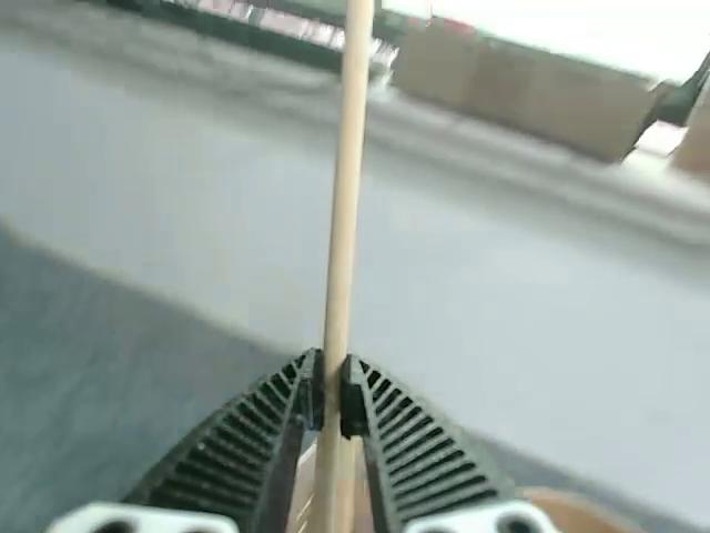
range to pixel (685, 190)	355 millimetres.
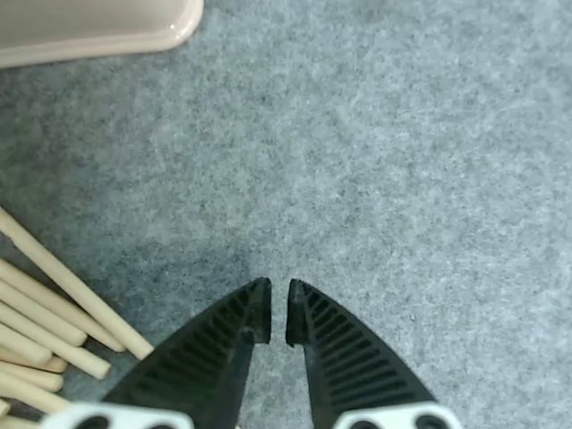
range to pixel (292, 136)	147 millimetres.
